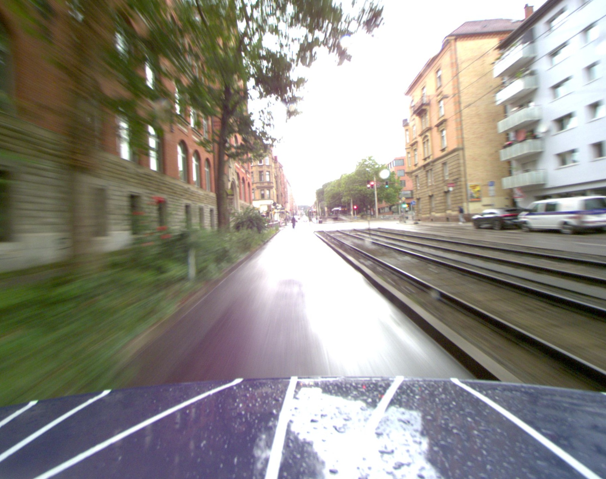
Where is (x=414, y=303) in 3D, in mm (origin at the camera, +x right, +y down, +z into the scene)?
(2909, 1655, 8444)

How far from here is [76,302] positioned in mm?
4580

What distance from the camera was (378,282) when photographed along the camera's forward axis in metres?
10.5

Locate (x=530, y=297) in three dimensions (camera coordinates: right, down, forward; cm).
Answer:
(571, 142, 815)

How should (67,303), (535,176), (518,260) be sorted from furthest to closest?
(535,176) → (518,260) → (67,303)

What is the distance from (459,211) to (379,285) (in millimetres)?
28125

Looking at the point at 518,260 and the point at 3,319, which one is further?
the point at 518,260

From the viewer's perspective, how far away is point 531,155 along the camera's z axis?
26.1m

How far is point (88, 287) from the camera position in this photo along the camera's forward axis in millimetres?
4869

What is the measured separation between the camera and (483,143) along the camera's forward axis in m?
32.8

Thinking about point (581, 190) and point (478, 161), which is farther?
point (478, 161)

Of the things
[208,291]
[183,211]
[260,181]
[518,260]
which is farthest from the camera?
[260,181]

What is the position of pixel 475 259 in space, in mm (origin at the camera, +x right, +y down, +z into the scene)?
(7789, 876, 14482)

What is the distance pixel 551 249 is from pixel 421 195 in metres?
27.0

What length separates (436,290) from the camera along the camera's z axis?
9.55m

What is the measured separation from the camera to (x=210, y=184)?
26817mm

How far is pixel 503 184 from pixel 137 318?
36.9 meters

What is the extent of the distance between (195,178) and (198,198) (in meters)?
2.02

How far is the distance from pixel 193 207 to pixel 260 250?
8.50 meters

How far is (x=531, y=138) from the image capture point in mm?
27392

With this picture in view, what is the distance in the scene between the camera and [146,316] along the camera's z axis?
612cm

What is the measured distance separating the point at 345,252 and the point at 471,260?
31.4 feet

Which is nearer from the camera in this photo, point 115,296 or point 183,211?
point 115,296
